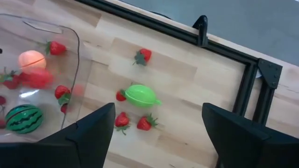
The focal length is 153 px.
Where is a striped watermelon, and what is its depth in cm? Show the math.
Position in the image: (23, 118)
Edges: (23, 104), (25, 133)
Span in pixels = √((25 − 23)² + (133 − 104)²) = 29 px
True span ≈ 5.9 cm
Distance = focal length × true span ÷ span in pixels = 153 × 5.9 ÷ 29 = 31.1 cm
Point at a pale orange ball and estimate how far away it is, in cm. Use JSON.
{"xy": [31, 59], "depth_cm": 32.4}
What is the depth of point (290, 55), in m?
1.283
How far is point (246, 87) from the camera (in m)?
0.366
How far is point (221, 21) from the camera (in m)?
1.298
